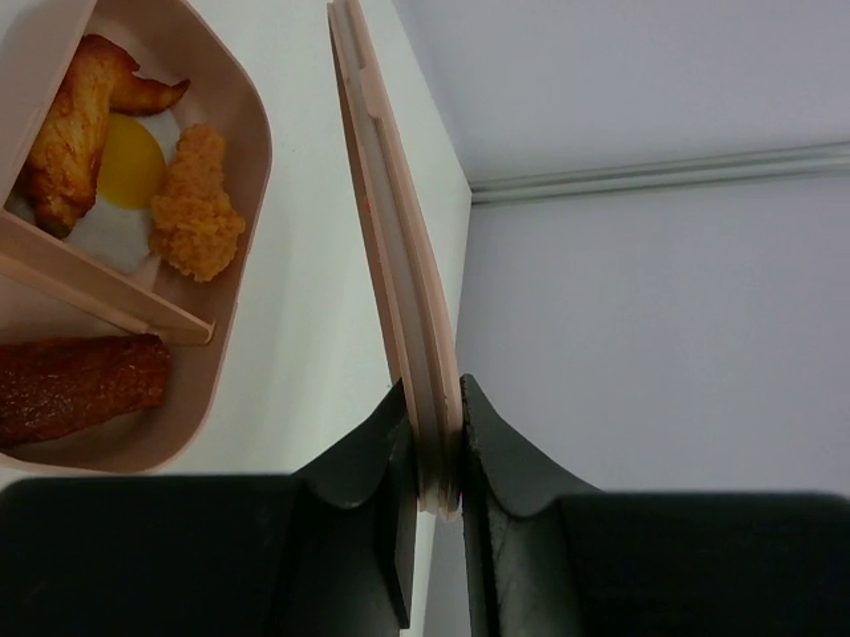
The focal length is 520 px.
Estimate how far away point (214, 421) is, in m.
0.283
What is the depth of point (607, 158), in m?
0.714
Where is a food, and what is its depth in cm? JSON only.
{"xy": [63, 385], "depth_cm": 18.6}
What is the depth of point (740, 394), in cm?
59.8
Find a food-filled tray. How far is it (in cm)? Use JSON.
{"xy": [116, 82], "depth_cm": 19.7}
